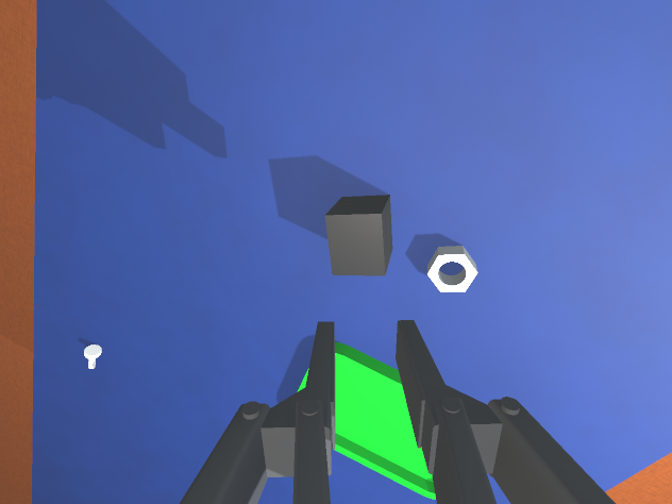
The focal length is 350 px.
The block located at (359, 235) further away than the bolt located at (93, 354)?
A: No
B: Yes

A: No

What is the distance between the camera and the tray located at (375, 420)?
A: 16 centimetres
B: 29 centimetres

B: 29 centimetres

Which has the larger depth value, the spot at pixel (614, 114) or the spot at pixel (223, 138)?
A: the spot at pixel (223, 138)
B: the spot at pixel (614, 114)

A: the spot at pixel (223, 138)

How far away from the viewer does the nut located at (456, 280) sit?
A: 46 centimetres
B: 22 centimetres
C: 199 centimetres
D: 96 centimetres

B: 22 centimetres

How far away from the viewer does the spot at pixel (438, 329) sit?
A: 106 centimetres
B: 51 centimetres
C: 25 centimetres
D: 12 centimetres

C: 25 centimetres

